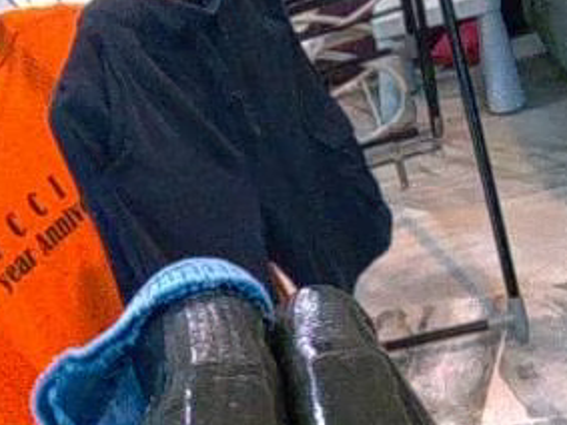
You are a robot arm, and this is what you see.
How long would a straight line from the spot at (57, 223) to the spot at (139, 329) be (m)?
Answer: 0.704 m
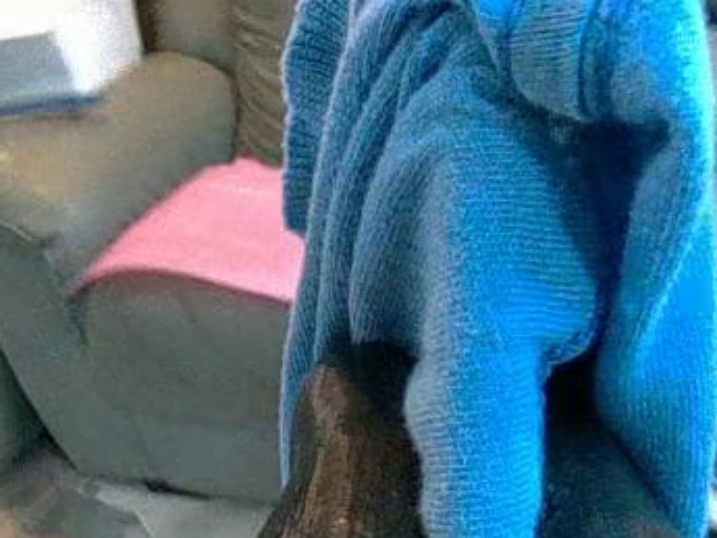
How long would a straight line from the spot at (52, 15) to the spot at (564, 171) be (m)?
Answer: 1.200 m
